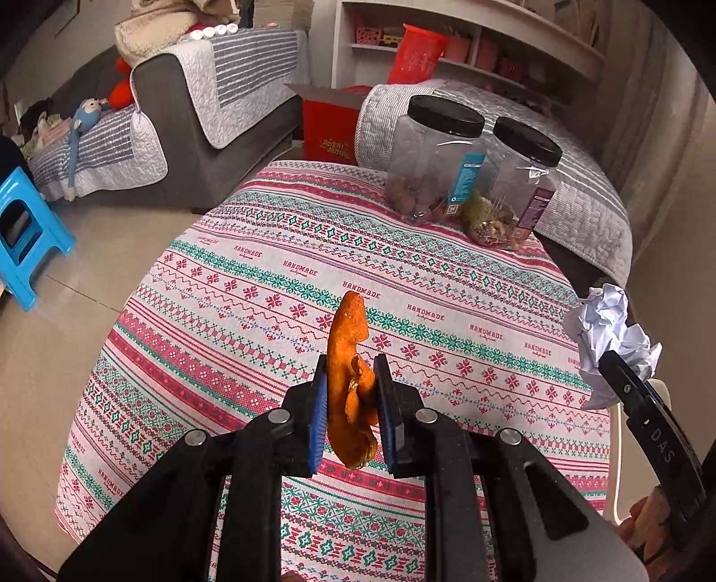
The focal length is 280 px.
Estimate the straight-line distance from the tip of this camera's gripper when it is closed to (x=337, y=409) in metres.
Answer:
0.032

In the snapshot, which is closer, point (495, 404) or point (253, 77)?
point (495, 404)

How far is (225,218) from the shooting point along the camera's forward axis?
14.14 inches

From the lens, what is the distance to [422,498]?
0.177 meters

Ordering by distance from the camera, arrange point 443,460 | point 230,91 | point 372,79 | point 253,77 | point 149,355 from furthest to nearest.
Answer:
point 372,79, point 253,77, point 230,91, point 149,355, point 443,460

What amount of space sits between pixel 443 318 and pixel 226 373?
8.78 inches

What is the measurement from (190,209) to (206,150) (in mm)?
233

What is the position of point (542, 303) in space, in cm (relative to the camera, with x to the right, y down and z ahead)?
(24.9, 1.0, 30.1)

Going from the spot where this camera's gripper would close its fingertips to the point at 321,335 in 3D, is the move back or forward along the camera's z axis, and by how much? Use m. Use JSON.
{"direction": "forward", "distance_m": 0.128}

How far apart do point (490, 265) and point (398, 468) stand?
32.0cm

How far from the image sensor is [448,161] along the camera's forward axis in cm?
27.7

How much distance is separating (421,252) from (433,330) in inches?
4.14

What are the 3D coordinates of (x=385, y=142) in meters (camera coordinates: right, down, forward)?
(0.056, -0.257, 0.409)

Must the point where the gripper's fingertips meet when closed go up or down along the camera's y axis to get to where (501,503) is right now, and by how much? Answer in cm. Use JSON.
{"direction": "down", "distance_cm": 1.7}

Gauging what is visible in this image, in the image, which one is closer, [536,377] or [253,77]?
[536,377]

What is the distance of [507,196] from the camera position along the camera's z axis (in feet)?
0.932

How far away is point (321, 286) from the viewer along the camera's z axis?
28.8 centimetres

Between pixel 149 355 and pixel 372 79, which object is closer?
pixel 149 355

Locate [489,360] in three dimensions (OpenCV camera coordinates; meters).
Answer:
(0.140, 0.066, 0.253)

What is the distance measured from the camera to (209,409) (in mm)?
205

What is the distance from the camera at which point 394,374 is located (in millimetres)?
241

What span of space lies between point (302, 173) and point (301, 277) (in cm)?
21.1

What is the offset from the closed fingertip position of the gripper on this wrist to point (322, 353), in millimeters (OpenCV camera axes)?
(-28, 18, 118)

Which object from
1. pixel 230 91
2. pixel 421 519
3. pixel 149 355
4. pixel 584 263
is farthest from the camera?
pixel 230 91

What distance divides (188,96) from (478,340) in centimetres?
71.4

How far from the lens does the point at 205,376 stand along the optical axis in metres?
0.223

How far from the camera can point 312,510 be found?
6.62 inches
